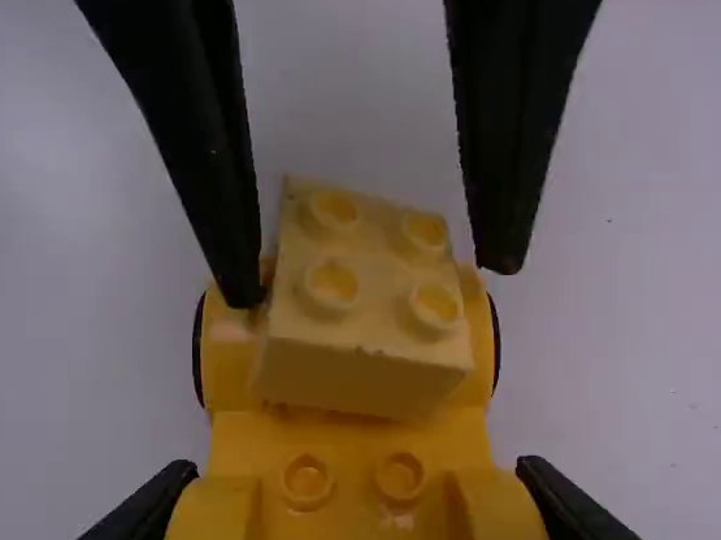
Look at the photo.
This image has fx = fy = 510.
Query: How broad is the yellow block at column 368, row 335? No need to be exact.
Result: 3 centimeters.
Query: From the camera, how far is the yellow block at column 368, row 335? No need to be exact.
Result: 8 centimeters.
